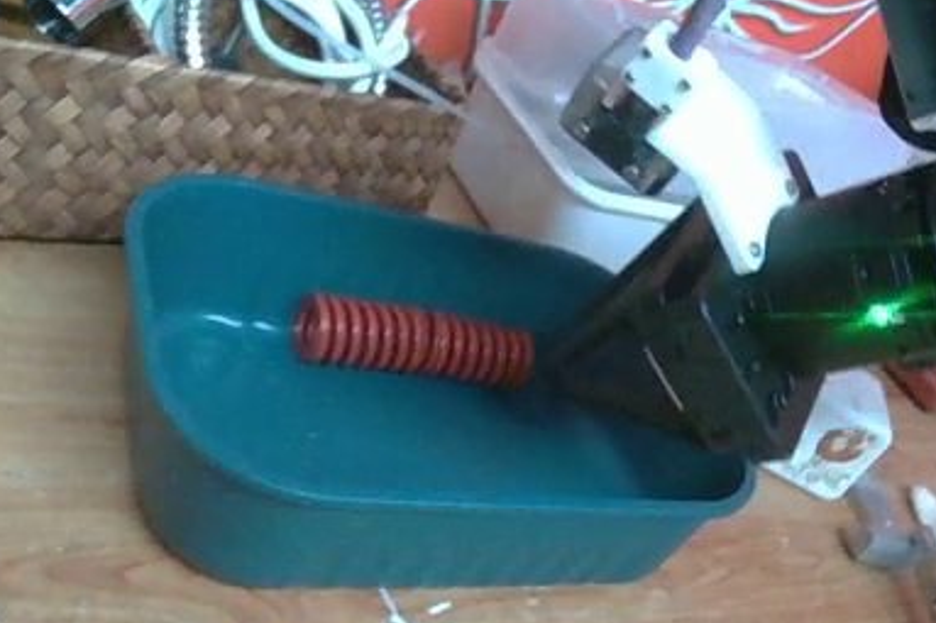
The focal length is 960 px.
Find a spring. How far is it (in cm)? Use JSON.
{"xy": [409, 343], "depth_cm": 41.4}
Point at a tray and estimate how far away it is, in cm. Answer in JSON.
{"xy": [424, 526], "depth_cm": 30.5}
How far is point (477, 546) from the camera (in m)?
0.327
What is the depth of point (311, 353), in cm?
39.9
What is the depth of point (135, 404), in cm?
29.3
